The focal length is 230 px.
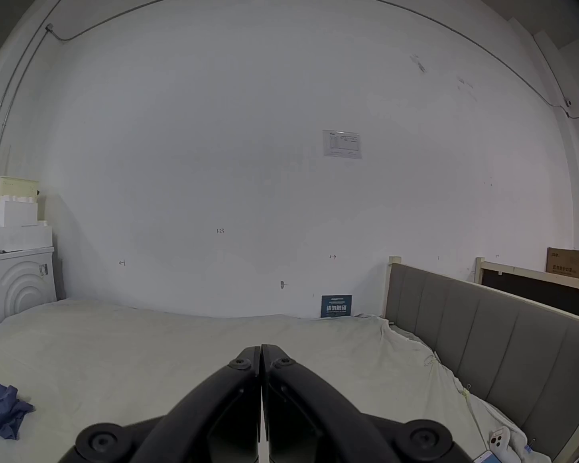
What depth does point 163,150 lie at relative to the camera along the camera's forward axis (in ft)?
3.74

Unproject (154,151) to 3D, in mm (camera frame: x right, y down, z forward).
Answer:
(-784, -492, 1135)

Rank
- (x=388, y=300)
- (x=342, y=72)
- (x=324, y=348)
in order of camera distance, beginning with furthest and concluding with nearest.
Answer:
(x=342, y=72)
(x=388, y=300)
(x=324, y=348)

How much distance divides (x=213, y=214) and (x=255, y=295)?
0.50m

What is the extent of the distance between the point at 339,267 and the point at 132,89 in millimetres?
1798

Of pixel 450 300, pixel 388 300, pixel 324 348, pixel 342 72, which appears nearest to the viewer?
pixel 450 300

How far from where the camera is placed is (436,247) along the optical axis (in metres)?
1.28

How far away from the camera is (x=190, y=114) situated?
3.784ft

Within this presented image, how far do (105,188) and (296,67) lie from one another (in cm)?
143.4

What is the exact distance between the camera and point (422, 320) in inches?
30.52

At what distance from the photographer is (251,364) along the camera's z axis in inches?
3.16

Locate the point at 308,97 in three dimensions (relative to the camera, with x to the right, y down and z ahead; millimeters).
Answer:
(132, -805, 1215)

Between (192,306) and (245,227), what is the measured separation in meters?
0.54

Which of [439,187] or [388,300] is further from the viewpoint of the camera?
[439,187]

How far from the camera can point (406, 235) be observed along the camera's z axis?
1.26m

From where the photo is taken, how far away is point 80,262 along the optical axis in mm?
1082

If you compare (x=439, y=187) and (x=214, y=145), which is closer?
(x=214, y=145)

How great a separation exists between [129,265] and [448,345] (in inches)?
63.36

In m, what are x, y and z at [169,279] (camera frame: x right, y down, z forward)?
(-0.678, 0.265, 1.139)

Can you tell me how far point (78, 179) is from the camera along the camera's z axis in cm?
108.2

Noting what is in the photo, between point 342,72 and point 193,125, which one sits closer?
point 193,125

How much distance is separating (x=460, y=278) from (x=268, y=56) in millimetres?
1962

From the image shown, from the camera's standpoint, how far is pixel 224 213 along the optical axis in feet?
3.85
